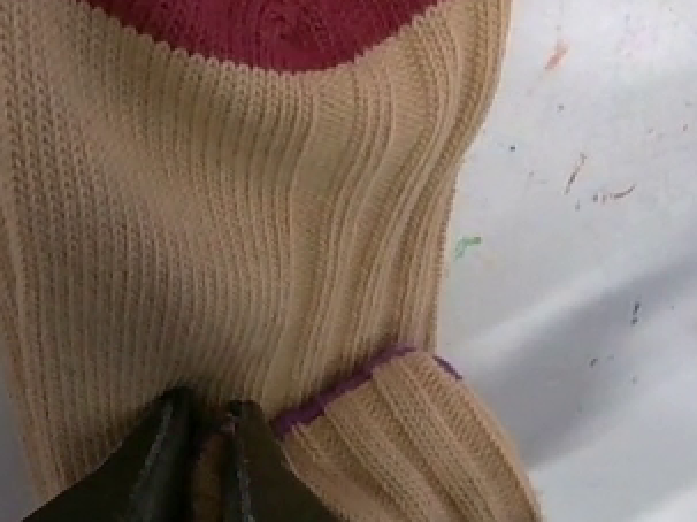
Tell me the distance from the viewpoint to the spot at pixel x=394, y=254. Answer in metres.
Answer: 0.148 metres
From this vantage point, how far off is the spot at pixel x=295, y=111, in metres?
Answer: 0.122 metres
i need the depth for the spot at pixel x=546, y=8
Answer in metres.
Answer: 0.170 metres
Estimate the distance between the camera and the spot at pixel x=93, y=51. Answer in metres.
Answer: 0.106 metres
Along the viewing direction, how far away is the spot at pixel x=79, y=272, in metres?
Answer: 0.114 metres
Find the distance between the spot at pixel x=417, y=323 and the camera. Answer in metres.
Answer: 0.158 metres
Depth of the spot at pixel x=54, y=426 from the viewer, in metres?
Answer: 0.124 metres
